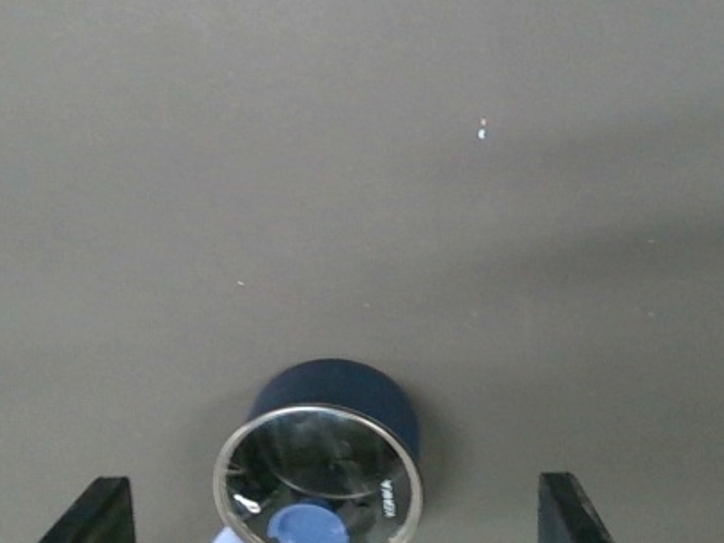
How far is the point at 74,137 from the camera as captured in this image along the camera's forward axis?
56.8 cm

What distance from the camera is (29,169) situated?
583 mm

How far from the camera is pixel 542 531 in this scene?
0.491ft

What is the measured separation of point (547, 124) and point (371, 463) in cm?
30.0

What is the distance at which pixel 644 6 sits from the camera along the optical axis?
487 mm

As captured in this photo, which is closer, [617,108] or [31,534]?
[617,108]

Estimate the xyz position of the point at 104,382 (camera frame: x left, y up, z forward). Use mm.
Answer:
(239, -103, 655)

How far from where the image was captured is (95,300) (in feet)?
2.047

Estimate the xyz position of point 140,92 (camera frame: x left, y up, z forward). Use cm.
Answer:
(17.4, 14.2, 54.9)

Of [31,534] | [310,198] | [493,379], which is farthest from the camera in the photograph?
[31,534]

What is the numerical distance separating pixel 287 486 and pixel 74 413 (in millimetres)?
238

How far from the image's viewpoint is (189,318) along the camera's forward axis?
62.1 cm

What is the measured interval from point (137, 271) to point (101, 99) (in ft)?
0.485

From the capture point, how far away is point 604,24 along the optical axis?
49.4 cm

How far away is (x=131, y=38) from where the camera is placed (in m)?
0.534

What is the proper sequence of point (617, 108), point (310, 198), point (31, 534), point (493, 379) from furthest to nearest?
point (31, 534)
point (493, 379)
point (310, 198)
point (617, 108)

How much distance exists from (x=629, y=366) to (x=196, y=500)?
43.4 cm

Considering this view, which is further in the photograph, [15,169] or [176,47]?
[15,169]

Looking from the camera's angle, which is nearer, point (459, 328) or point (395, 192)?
point (395, 192)

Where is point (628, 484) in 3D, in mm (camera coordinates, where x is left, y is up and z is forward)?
(-248, -198, 640)

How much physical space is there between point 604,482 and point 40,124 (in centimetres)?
58.6

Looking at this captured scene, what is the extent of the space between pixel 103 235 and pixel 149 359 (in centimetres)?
12.2

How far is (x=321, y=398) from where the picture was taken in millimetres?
555
